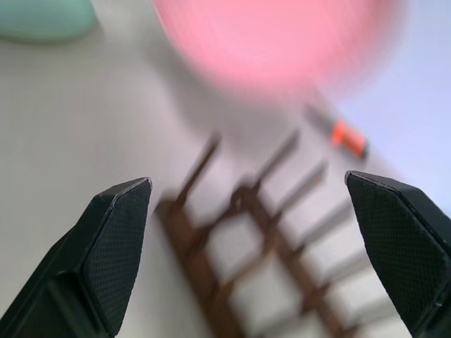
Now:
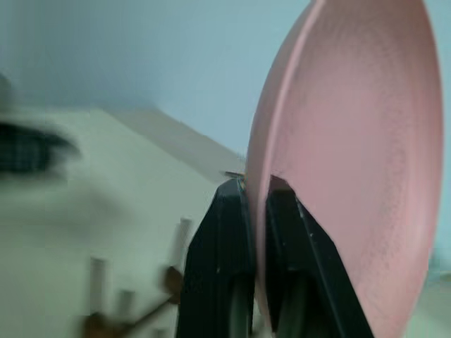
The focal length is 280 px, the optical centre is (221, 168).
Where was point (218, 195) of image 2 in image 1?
on the gripper
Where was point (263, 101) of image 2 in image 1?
moved
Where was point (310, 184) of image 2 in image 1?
out of view
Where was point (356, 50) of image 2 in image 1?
out of view
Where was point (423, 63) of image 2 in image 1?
out of view
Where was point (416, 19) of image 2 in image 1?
out of view
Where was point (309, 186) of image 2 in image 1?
out of view
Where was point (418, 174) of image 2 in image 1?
out of view
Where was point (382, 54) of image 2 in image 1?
out of view
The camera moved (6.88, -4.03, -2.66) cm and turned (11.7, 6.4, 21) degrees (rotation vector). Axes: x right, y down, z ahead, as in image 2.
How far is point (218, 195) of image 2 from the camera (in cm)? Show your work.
Same point in image 1: it moves with the camera, so can't triangulate
Depth by eye ≈ 7.6 cm
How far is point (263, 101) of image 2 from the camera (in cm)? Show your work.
Same point in image 1: it moved, so can't triangulate
Depth by eye ≈ 7.8 cm
